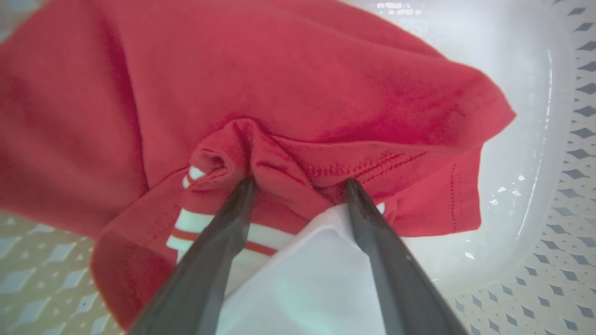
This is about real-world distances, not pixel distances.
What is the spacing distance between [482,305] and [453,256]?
0.033 metres

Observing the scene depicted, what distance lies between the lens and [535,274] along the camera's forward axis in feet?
0.436

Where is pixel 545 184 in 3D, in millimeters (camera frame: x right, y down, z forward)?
(158, 4, 137)

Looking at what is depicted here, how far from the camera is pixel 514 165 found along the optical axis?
14.4 centimetres

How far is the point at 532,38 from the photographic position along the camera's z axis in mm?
124

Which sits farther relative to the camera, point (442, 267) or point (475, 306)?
point (442, 267)

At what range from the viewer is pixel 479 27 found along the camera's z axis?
125 millimetres

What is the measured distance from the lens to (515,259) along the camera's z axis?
5.71 inches

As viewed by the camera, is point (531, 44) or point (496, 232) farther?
point (496, 232)

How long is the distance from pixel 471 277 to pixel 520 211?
0.182 ft

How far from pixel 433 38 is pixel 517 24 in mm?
54

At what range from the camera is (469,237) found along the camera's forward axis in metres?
0.156

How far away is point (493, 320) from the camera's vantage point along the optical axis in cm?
12.8

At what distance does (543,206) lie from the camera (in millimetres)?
139

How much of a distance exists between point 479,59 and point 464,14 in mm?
27

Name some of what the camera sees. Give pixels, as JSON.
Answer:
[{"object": "clothing", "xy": [279, 70]}]

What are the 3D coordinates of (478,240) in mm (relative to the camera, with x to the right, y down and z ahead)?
(127, 45, 156)
